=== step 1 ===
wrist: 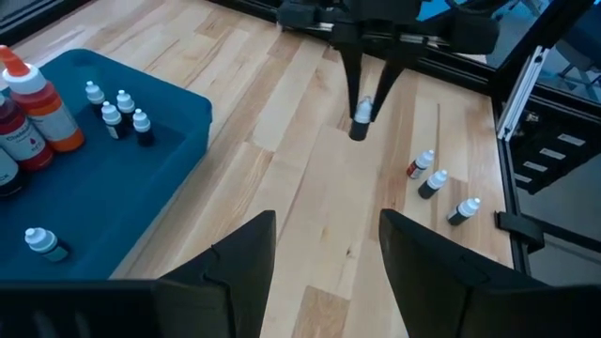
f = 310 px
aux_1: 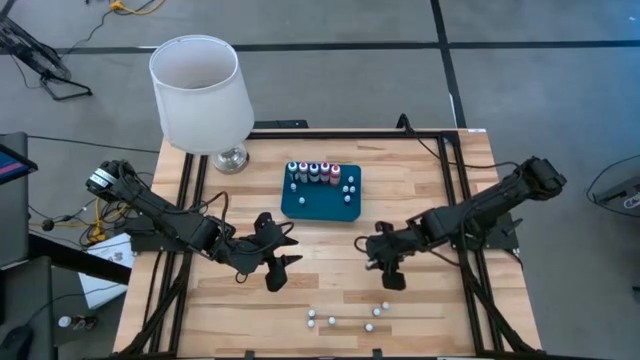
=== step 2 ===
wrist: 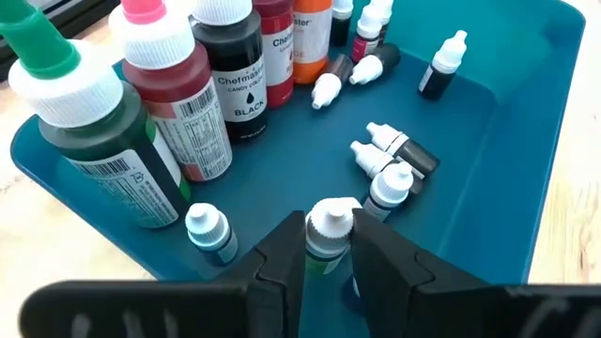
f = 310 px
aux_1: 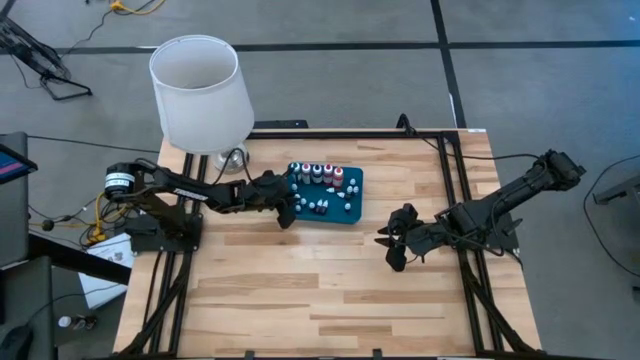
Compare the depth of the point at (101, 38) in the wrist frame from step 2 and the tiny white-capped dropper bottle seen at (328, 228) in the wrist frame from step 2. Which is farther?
The point at (101, 38) in the wrist frame from step 2
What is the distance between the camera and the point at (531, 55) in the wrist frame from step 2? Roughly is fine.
About 206 mm
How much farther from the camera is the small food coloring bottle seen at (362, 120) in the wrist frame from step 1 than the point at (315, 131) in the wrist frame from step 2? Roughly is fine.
99 mm
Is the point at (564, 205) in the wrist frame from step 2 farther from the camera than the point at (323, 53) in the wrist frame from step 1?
No
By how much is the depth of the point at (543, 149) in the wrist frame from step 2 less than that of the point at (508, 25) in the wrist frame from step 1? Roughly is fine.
2731 mm
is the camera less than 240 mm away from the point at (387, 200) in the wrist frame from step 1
No
